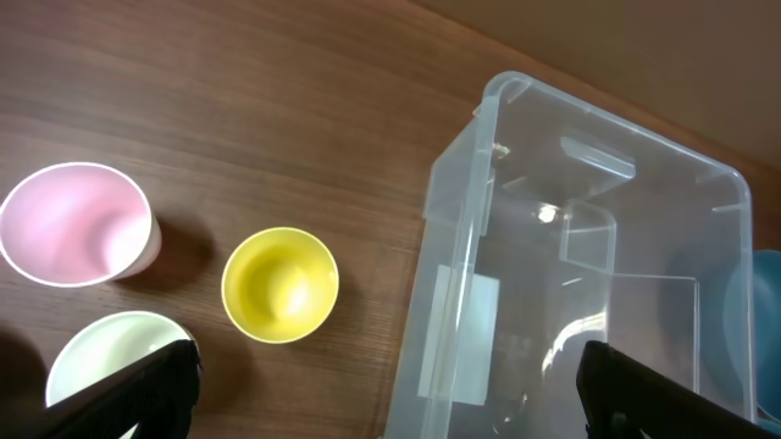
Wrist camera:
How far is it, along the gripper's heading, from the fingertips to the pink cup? ~19.1 centimeters
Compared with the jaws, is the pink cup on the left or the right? left
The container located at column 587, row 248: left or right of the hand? right
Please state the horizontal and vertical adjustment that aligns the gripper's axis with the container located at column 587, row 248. right 22.4 centimeters and down 15.4 centimeters
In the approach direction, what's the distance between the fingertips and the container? ~32.0 centimeters
